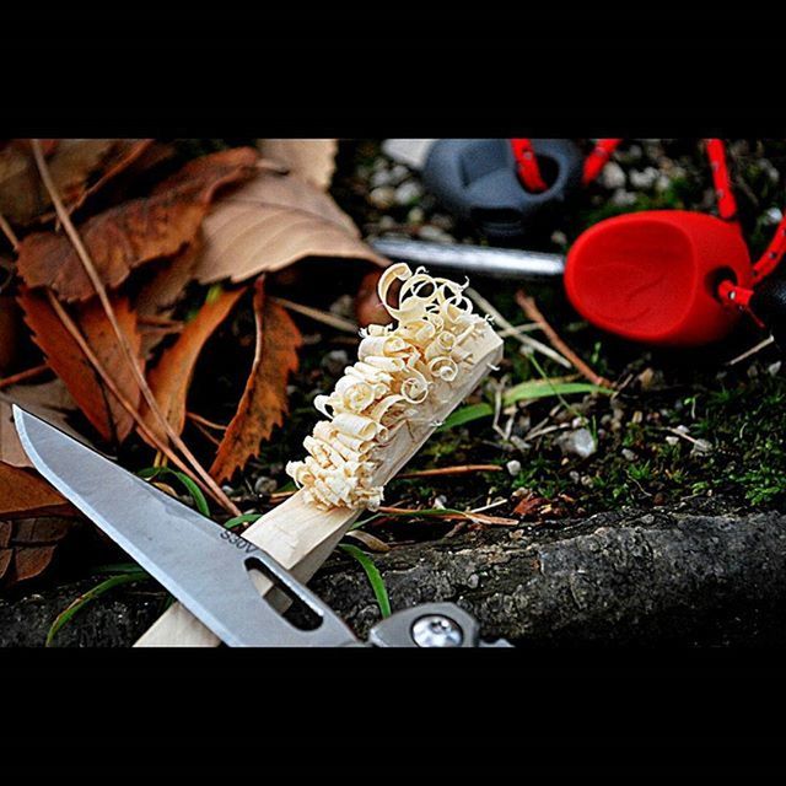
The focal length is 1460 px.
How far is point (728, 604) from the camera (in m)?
0.261
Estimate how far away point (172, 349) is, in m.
0.308
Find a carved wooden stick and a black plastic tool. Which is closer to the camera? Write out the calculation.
Carved wooden stick: at (322, 527), depth: about 25.8 cm
Black plastic tool: at (500, 183), depth: about 34.8 cm
Depths: 25.8 < 34.8
Closer to the camera: carved wooden stick
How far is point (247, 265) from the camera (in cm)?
32.0
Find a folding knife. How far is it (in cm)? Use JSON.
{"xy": [216, 556], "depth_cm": 24.7}
